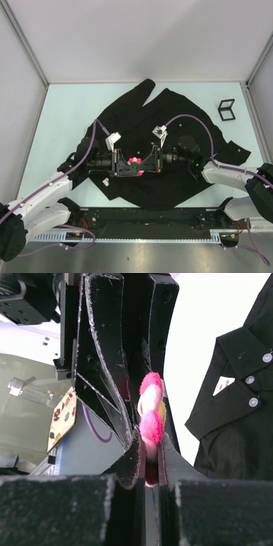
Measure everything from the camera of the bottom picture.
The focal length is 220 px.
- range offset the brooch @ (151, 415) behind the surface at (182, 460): 0.020 m
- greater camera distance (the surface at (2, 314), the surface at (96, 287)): The surface at (2, 314)
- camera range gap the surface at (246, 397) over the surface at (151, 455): 0.175 m
